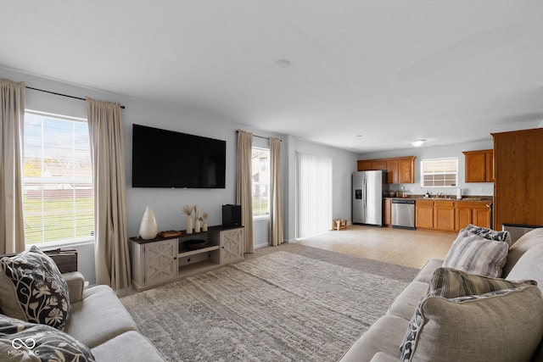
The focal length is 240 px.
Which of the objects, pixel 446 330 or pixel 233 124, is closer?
pixel 446 330

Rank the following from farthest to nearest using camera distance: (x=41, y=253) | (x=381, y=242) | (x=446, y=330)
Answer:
1. (x=381, y=242)
2. (x=41, y=253)
3. (x=446, y=330)

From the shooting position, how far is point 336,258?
14.5 ft

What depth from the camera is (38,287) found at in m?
1.41

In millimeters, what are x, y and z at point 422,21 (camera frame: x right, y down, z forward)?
(1125, -1192, 1812)

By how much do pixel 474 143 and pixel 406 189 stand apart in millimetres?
2167

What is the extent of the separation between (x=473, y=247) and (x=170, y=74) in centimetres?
336

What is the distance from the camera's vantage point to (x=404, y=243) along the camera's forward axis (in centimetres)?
557

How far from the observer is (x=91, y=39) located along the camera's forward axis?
6.74 feet

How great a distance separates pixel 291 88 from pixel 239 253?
2765mm

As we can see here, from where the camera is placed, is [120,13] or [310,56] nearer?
[120,13]

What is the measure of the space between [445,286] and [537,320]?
26cm

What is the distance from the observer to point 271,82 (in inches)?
114

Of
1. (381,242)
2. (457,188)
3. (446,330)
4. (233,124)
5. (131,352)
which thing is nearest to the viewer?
(446,330)

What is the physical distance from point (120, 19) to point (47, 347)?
6.81ft

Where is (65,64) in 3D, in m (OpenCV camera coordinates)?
(-2.12, -1.20, 2.50)

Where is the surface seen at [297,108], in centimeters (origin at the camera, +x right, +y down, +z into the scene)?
(41, -115, 387)

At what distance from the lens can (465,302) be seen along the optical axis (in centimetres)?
83

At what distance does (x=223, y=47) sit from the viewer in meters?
2.18

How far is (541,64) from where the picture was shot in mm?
2455

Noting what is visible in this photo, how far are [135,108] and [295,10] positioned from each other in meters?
2.75

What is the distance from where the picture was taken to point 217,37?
204 centimetres

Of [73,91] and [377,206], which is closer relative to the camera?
[73,91]
